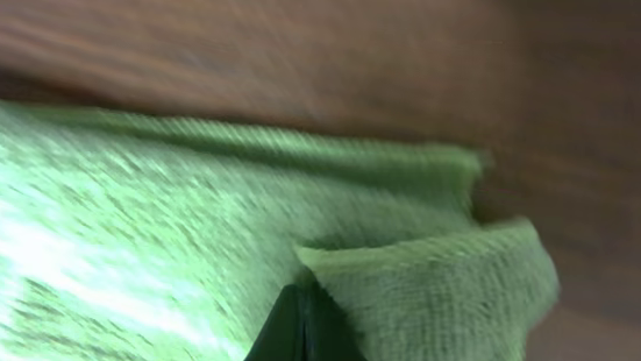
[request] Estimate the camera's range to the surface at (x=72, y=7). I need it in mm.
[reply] 117 millimeters or so.
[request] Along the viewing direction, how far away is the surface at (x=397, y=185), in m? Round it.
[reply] That's 0.11 meters.
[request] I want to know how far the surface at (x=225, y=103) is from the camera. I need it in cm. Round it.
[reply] 12 centimeters, roughly.
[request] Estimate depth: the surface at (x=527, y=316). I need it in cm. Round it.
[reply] The surface at (x=527, y=316) sits about 11 centimeters away.
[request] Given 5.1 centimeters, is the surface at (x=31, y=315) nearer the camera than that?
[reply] Nope.
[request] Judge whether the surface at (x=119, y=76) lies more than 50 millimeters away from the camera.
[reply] Yep.
